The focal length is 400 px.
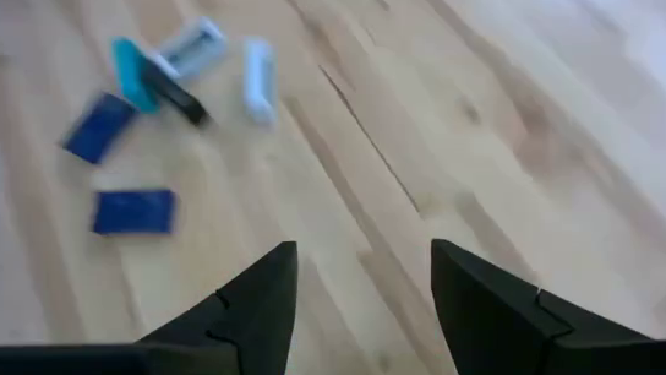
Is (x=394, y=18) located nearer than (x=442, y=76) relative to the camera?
No

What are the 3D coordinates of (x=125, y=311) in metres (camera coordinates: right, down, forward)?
(-0.160, 0.096, 0.304)

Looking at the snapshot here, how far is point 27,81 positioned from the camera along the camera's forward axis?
1.303 feet

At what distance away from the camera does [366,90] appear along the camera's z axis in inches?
13.64

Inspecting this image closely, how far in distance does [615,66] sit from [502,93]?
0.310ft

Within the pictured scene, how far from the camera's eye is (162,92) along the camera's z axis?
13.33 inches

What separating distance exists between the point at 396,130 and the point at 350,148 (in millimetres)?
40

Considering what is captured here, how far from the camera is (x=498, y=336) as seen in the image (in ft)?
0.231

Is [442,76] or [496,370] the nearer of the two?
[496,370]

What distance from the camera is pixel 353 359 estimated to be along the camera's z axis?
274 millimetres

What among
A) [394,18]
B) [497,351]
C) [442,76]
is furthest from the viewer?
[394,18]

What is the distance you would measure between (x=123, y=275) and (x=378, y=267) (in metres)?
0.202

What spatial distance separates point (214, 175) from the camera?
33.6 centimetres

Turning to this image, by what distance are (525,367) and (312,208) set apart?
0.257 meters

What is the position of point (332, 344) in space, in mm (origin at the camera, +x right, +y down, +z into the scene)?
(0, 110, 278)

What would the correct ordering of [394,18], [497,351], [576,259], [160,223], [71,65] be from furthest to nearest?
[71,65] → [394,18] → [160,223] → [576,259] → [497,351]

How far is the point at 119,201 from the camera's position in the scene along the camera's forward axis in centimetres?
31.9

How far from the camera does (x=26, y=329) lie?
1.013 feet

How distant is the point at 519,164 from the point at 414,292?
0.421 feet

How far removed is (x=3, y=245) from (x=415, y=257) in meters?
0.345

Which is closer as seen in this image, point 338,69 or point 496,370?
point 496,370

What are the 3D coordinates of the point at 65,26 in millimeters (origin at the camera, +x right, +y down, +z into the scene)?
(-280, -169, 418)

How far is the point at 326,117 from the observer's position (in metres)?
0.342
